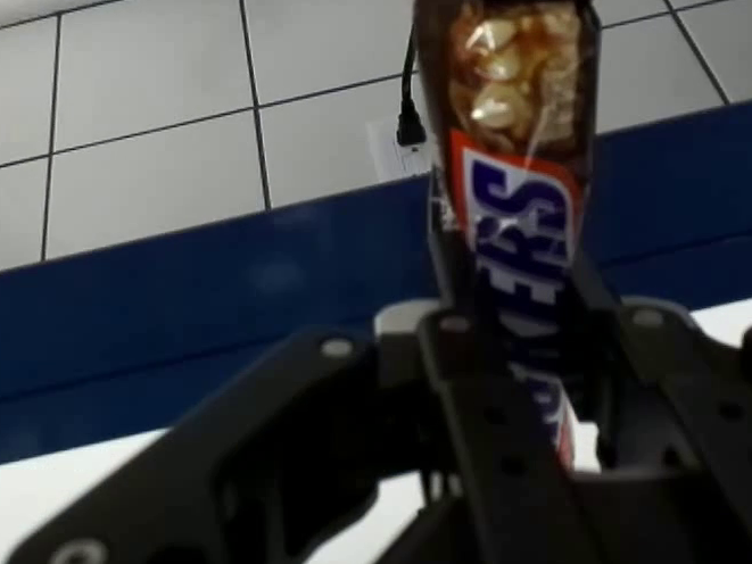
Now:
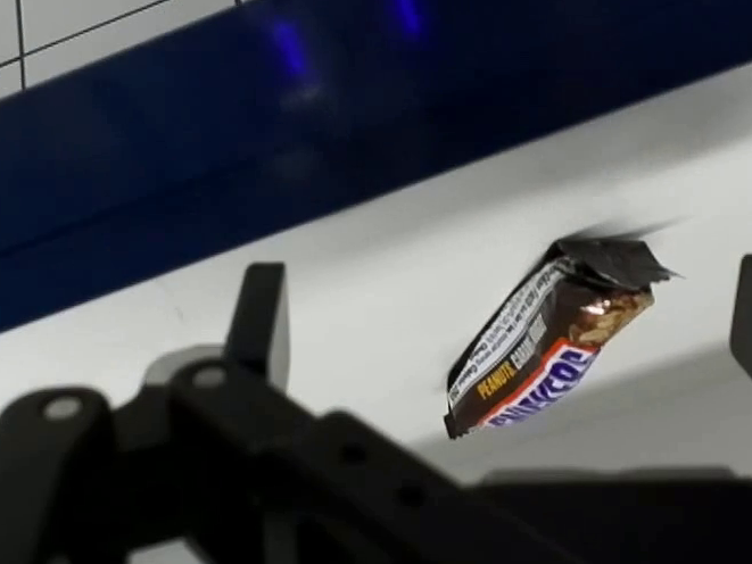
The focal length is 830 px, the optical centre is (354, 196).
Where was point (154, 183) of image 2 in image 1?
[234, 336]
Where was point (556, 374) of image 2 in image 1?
hidden
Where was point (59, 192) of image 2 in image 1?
[154, 332]
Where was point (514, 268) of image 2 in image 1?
hidden
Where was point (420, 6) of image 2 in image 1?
hidden
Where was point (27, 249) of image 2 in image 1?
[123, 376]
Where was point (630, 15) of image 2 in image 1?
[617, 258]
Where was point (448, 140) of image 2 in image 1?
hidden
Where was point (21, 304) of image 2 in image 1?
[114, 421]
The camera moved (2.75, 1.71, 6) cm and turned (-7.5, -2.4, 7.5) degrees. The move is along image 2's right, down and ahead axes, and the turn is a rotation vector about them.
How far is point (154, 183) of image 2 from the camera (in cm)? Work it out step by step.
In image 1: (234, 336)
Lens distortion: small
With the camera's turn undone = (234, 336) rotated by (7.5, 2.4, -7.5) degrees = (283, 238)
Disparity in x = 283 − 154 = 129 px
Pixels from centre = 283 − 354 = -71 px
Depth = (focal length × move right − pixels from centre × move ahead) / disparity = (830 × 2.75 − (-71) × 6) / 129 = (2282.5 − (-426)) / 129 = 2708.5 / 129 = 21.0 cm
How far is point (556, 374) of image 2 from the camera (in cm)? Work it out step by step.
In image 1: hidden, so can't triangulate
Depth ≈ 27.1 cm
